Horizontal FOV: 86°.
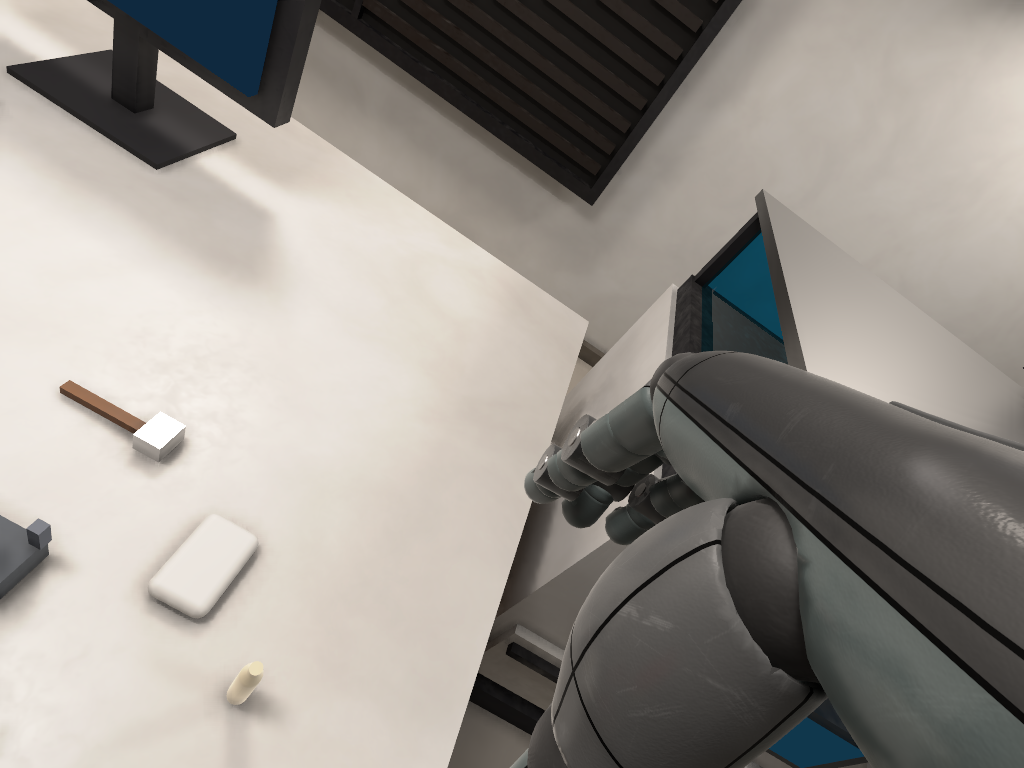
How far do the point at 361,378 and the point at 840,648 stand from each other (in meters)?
1.184

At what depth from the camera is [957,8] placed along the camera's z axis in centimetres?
194.0

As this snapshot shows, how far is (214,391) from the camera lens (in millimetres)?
1001

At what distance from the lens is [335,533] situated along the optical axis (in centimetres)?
95.3

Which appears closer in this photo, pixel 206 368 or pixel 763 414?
pixel 763 414

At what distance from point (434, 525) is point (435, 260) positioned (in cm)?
82.7

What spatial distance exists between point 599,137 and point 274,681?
90.80 inches

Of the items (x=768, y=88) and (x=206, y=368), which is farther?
(x=768, y=88)

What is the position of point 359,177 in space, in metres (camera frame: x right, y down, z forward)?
(-0.457, -0.619, 1.658)

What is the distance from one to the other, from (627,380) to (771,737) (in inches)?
63.12

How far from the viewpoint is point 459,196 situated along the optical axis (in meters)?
2.854

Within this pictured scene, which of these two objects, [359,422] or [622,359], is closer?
[359,422]

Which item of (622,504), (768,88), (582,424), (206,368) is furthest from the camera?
(768,88)

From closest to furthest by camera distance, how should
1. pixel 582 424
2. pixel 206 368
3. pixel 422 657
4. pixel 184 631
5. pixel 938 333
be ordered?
1. pixel 582 424
2. pixel 184 631
3. pixel 422 657
4. pixel 206 368
5. pixel 938 333

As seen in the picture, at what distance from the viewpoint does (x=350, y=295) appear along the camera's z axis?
4.363 feet

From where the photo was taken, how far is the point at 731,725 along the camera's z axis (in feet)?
0.260

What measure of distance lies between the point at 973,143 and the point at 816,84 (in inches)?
25.46

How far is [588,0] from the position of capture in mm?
2141

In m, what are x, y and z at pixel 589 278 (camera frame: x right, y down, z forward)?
(0.411, -0.560, 2.932)

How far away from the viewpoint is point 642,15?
212.4 centimetres

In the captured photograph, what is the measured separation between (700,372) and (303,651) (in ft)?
2.877

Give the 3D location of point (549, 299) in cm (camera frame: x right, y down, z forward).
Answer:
(12.1, -27.2, 177.9)

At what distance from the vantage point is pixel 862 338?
1.160 meters
